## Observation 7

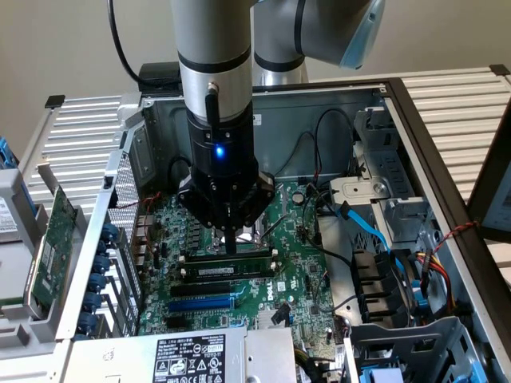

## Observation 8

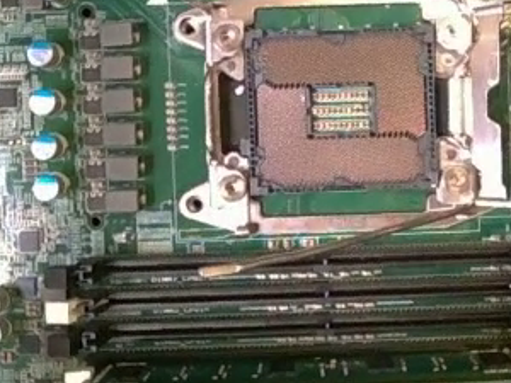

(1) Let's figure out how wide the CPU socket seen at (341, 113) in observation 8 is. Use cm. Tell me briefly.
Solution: Around 5.8 cm, I'd say.
